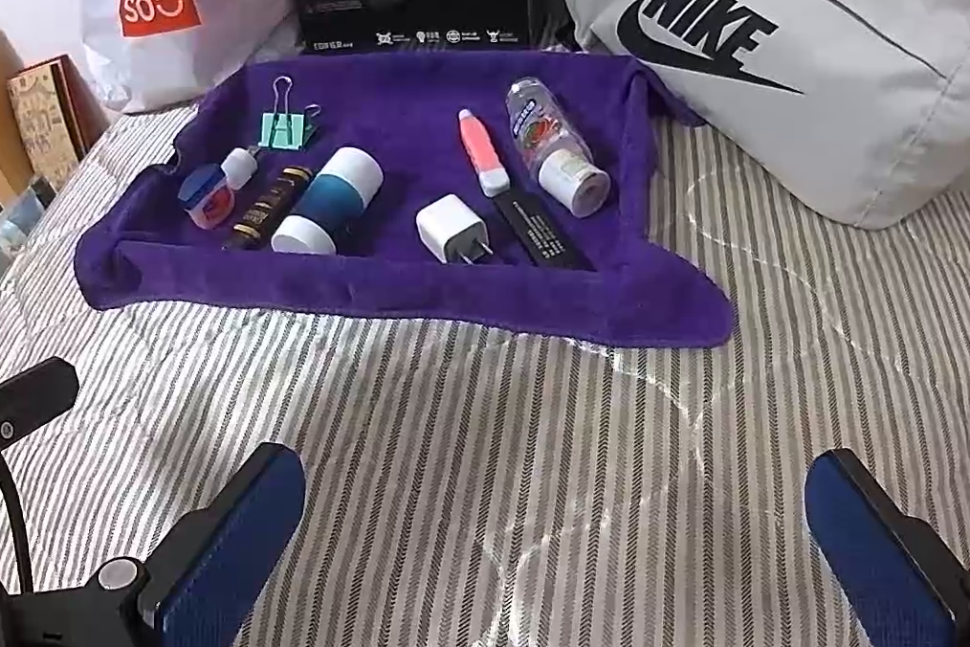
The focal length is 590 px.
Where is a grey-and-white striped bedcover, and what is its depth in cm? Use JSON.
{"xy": [552, 625], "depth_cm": 20.3}
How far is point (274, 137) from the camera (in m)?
0.392
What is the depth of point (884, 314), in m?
0.291
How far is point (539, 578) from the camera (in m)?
0.216
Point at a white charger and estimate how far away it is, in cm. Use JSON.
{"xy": [451, 232], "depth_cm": 29.9}
